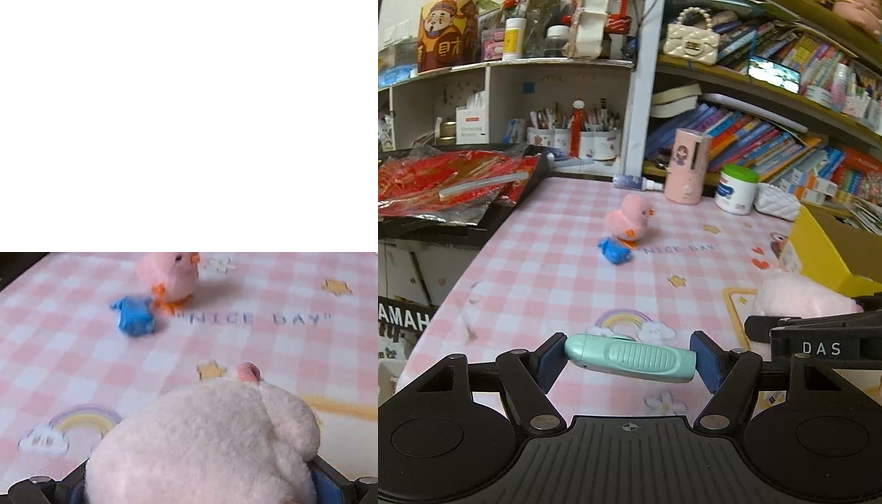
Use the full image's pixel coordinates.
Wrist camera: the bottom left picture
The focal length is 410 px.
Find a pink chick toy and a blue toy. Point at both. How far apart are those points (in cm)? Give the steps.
Pink chick toy: at (172, 265), depth ≈ 37.8 cm
Blue toy: at (134, 320), depth ≈ 37.9 cm
Offset in the image plane ≈ 6.3 cm
Depth offset = 37.9 − 37.8 = 0.1 cm
Total distance = √(offset in the image plane² + depth offset²) = √(6.3² + 0.1²) = 6.3 cm
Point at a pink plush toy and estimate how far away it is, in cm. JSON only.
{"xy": [201, 470], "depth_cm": 10.0}
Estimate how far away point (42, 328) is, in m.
0.408
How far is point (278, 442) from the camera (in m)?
0.118
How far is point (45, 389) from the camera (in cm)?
34.1
